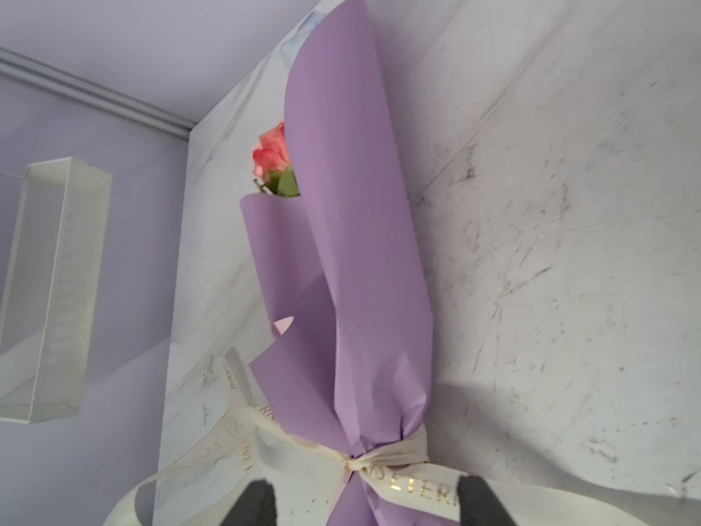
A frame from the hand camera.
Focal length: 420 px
What depth does the camera see the spot at (574,379) at?
Answer:
About 22.8 centimeters.
What distance separates the spot at (19,454) from the camera?
Answer:
About 62.4 centimeters.
How far is the spot at (314,394) located from the spot at (519,488)?
Answer:
About 12.8 centimeters.
Checking: how far is the spot at (497,5) from my camera right now?
Answer:
About 30.1 centimeters.
Check if the spot at (495,441) is closer to camera than the spot at (158,339).
Answer:
Yes.
Estimate the distance between the camera and the spot at (314,394).
Answer:
About 24.1 centimeters.
Camera-to-spot at (519,488) range?
Answer:
About 23.8 centimeters.
